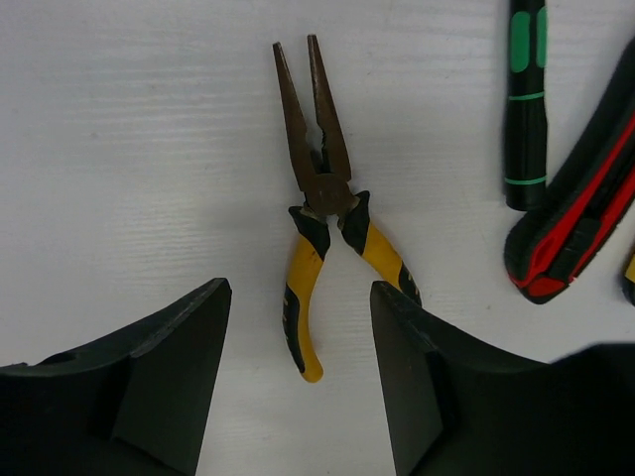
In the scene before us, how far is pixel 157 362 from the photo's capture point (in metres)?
0.08

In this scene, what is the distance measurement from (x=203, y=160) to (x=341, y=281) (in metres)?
0.08

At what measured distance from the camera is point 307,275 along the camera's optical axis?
6.77 inches

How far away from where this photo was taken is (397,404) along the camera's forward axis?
0.346ft

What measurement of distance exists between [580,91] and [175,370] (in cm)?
18.3

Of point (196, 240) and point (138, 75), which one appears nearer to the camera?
point (138, 75)

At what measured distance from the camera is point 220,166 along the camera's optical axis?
0.16 metres

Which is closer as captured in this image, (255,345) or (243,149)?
(243,149)

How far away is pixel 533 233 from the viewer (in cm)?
17.3

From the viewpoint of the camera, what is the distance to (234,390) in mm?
212

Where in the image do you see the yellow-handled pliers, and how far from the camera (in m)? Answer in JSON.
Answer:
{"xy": [322, 193], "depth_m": 0.154}

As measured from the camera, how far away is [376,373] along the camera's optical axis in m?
0.22

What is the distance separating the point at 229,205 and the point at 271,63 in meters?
0.06

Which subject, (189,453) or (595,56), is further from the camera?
(595,56)

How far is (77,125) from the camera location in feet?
0.47

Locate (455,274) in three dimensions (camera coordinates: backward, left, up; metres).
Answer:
(-0.193, -0.071, -0.015)

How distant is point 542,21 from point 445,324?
117 mm

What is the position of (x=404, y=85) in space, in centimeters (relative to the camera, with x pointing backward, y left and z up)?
(-14.9, -3.5, 6.1)
